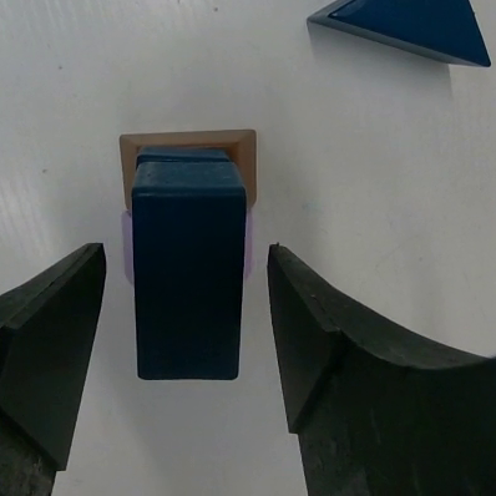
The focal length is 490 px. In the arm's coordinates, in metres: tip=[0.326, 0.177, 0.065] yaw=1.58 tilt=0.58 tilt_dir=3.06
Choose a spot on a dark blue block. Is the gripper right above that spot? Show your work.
Dark blue block: at (188, 273)
Spot straight below the gripper: (183, 256)
Gap right in the image ≈ 0.001 m
Gap up in the image ≈ 0.004 m
Image right, in the arm's axes = (cos(yaw), sin(yaw)) = (cos(1.58), sin(1.58)) = (-0.009, 1.000)
Image up, in the arm's axes = (-sin(yaw), cos(yaw)) = (-1.000, -0.009)
Move = gap right * image right + gap up * image up = 0.001 * (-0.009, 1.000) + 0.004 * (-1.000, -0.009) = (-0.004, 0.001) m
Target = tip + move = (0.326, 0.177) + (-0.004, 0.001) = (0.322, 0.178) m
Length of the move = sqrt((-0.004)^2 + 0.001^2) = 0.004 m
Lined up (within 0.02 m)? 0.004 < 0.02, so yes
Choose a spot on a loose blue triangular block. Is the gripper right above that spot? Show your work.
Loose blue triangular block: at (410, 10)
Spot straight below the gripper: (183, 256)
Gap right in the image ≈ 0.071 m
Gap up in the image ≈ 0.072 m
Image right, in the arm's axes = (cos(yaw), sin(yaw)) = (cos(1.58), sin(1.58)) = (-0.009, 1.000)
Image up, in the arm's axes = (-sin(yaw), cos(yaw)) = (-1.000, -0.009)
Move = gap right * image right + gap up * image up = 0.071 * (-0.009, 1.000) + 0.072 * (-1.000, -0.009) = (-0.073, 0.070) m
Target = tip + move = (0.326, 0.177) + (-0.073, 0.070) = (0.253, 0.247) m
Length of the move = sqrt((-0.073)^2 + 0.070^2) = 0.101 m
Lined up (within 0.02 m)? 0.101 >= 0.02, so no
